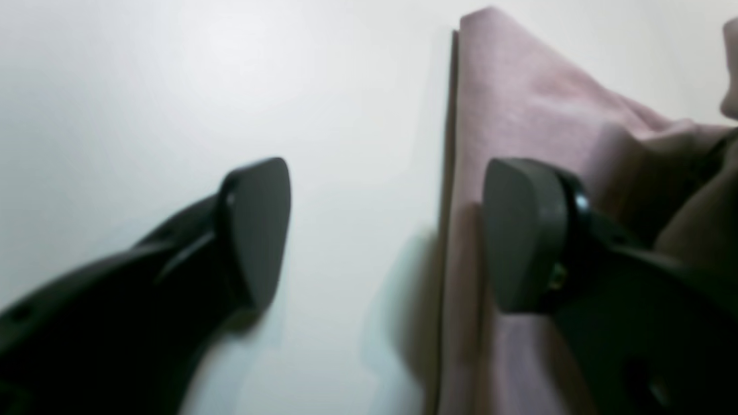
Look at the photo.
Question: farther from camera: the point at (x=381, y=409) than the point at (x=103, y=176)?
Answer: yes

Question: Can you estimate how far the point at (x=381, y=409) is from the point at (x=103, y=176)?
Answer: 10.4 cm

Question: Could you tell me how far apart the point at (x=380, y=106) and the point at (x=186, y=168) really are?
Answer: 6.5 cm

Question: Distance of the point at (x=361, y=229) from the lens?
Answer: 12.1 cm

Question: Work out how far the point at (x=186, y=168) is from the camera's viewpoint.
Answer: 10.3 cm

Question: Please report the distance between the lens and the point at (x=58, y=21).
Answer: 9.5 cm

Question: How far away from the viewer does the point at (x=241, y=303) sit?
Answer: 8.3 cm

